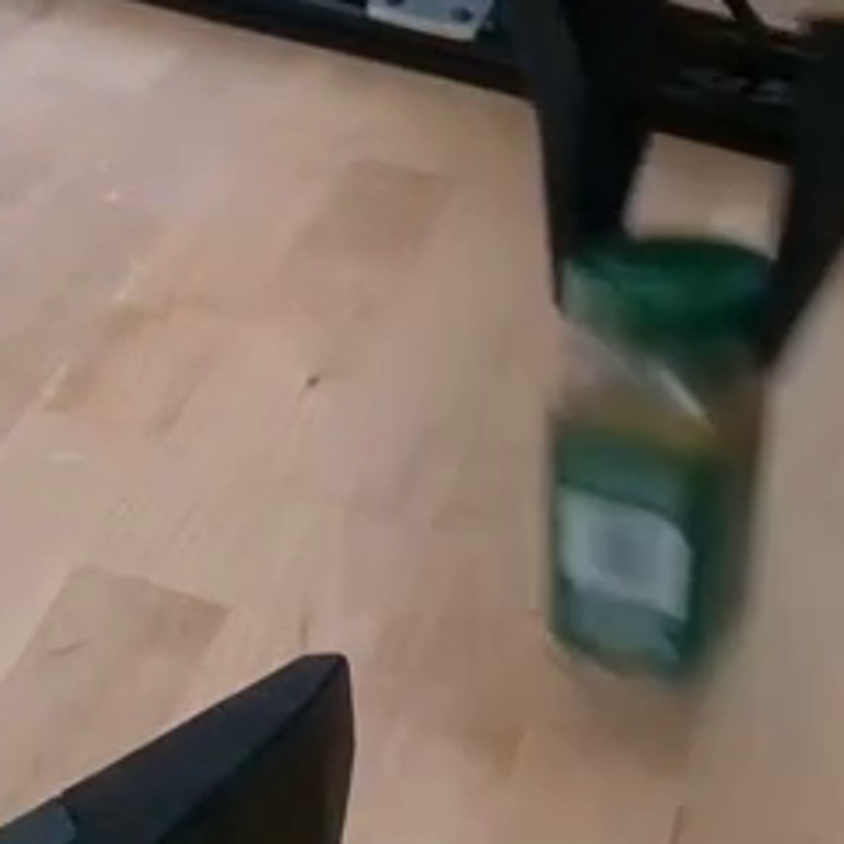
| length of the green-lidded jar at 656,422 | 4.1 inches. |
| the green-lidded jar at 656,422 distance from viewpoint | 9.5 inches. |
| distance the green lid at 663,288 to the green-lidded jar at 656,422 | 1.1 inches. |
| object width the green-lidded jar at 656,422 | 1.9 inches. |
| the green lid at 663,288 breadth | 1.6 inches. |
| the green lid at 663,288 camera distance | 9.1 inches. |
